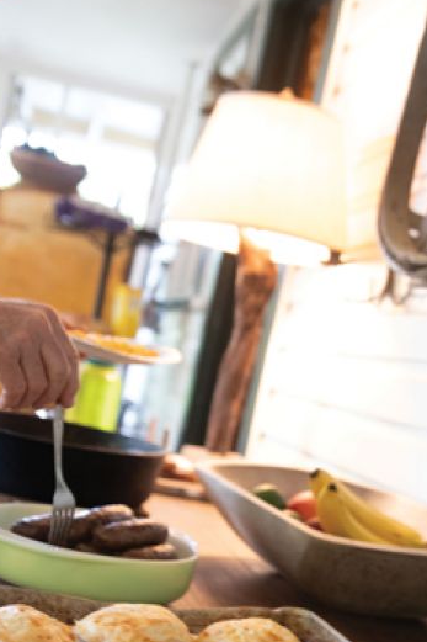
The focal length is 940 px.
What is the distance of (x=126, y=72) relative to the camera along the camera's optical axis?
6.88 metres

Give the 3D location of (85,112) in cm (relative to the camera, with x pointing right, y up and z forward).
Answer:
(-97, 157, 746)

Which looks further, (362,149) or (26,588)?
(362,149)

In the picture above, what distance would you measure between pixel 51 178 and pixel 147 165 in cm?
129

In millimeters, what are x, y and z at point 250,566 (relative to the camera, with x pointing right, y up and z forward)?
(67, -445, 1677)

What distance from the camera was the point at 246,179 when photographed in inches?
93.4

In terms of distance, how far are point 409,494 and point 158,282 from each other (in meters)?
4.02

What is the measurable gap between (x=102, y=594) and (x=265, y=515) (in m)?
0.30

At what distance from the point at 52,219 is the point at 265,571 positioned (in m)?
6.22

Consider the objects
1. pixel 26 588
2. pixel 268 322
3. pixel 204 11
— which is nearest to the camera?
pixel 26 588

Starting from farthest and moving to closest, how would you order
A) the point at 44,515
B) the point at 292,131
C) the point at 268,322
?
the point at 268,322 → the point at 292,131 → the point at 44,515

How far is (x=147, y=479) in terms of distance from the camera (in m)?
1.67

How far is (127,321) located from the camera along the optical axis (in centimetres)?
525

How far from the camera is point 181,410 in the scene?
4406mm

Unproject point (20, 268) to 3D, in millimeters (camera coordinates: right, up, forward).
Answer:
(-1506, 398, 7540)

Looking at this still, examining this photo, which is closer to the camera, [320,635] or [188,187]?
[320,635]

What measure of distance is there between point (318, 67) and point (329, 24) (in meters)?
0.34

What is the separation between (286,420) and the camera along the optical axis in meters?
3.05

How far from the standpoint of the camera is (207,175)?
8.04ft

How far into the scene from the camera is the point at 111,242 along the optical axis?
5.94 metres

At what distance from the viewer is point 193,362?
14.1ft

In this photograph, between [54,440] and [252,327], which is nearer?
[54,440]

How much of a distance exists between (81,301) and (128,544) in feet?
21.8
